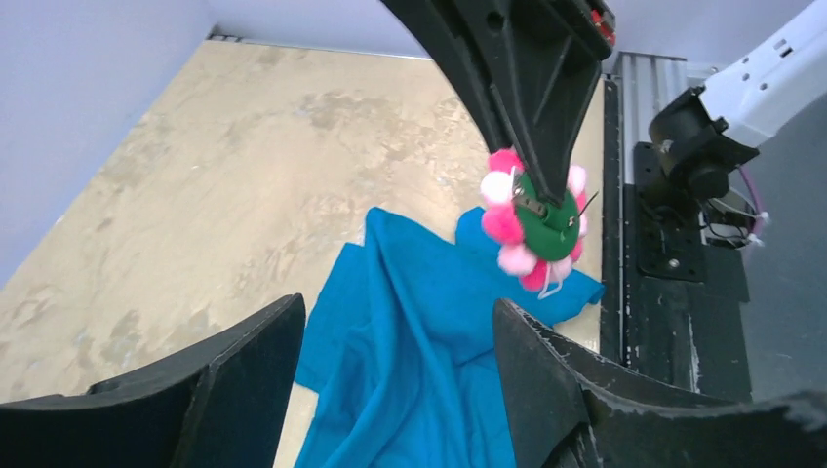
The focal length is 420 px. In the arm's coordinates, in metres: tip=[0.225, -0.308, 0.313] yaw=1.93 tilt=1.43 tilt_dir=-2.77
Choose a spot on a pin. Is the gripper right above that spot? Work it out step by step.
Pin: pixel (528, 204)
Spot straight below the gripper: (437, 435)
Gap right in the picture ~ 0.054 m
Gap up in the picture ~ 0.051 m
Picture right, in the arm's axes = (cos(yaw), sin(yaw)) = (cos(1.93), sin(1.93)) = (-0.352, 0.936)
Picture up, in the arm's axes = (-sin(yaw), cos(yaw)) = (-0.936, -0.352)
Move = gap right * picture right + gap up * picture up = 0.054 * (-0.352, 0.936) + 0.051 * (-0.936, -0.352) = (-0.067, 0.033) m
New position = tip + move = (0.225, -0.308) + (-0.067, 0.033) = (0.158, -0.275) m
Distance to move = sqrt((-0.067)**2 + 0.033**2) = 0.075 m
Lined up (within 0.02 m)? 0.075 >= 0.02, so no
